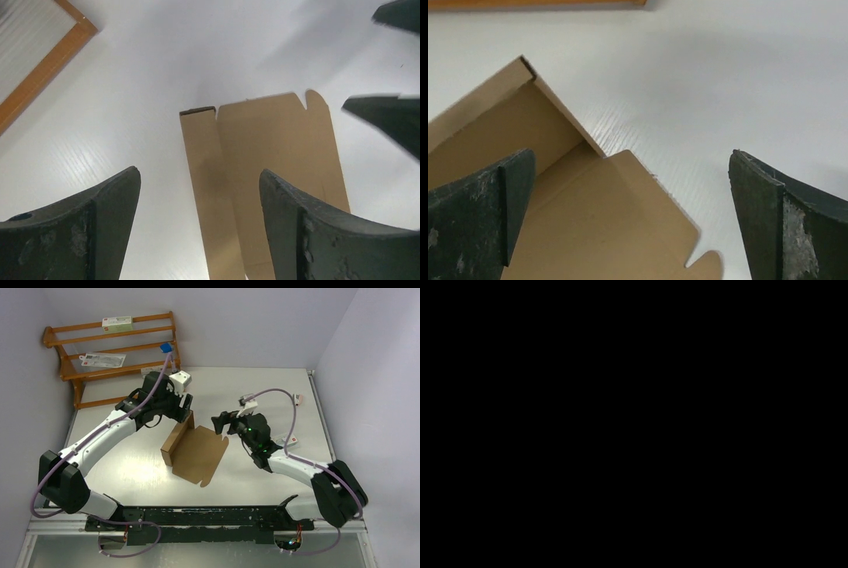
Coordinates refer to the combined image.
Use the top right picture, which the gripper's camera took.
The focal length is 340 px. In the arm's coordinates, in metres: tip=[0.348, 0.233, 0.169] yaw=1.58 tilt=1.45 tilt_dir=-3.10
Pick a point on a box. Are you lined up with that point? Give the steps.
Box: pixel (581, 219)
Going straight down, the gripper lands at: (685, 241)
Error right in the picture ≈ -0.095 m
Error up in the picture ≈ 0.025 m
Picture right, in the arm's axes = (cos(yaw), sin(yaw)) = (cos(1.58), sin(1.58)) = (-0.009, 1.000)
Picture up, in the arm's axes = (-sin(yaw), cos(yaw)) = (-1.000, -0.009)
Move = error right × picture right + error up × picture up = -0.095 × (-0.009, 1.000) + 0.025 × (-1.000, -0.009) = (-0.024, -0.095) m
Target = tip + move = (0.348, 0.233) + (-0.024, -0.095) = (0.324, 0.138) m
Length of the move = √((-0.024)² + (-0.095)²) = 0.098 m
Lined up (within 0.02 m)? 0.098 ≥ 0.02, so no
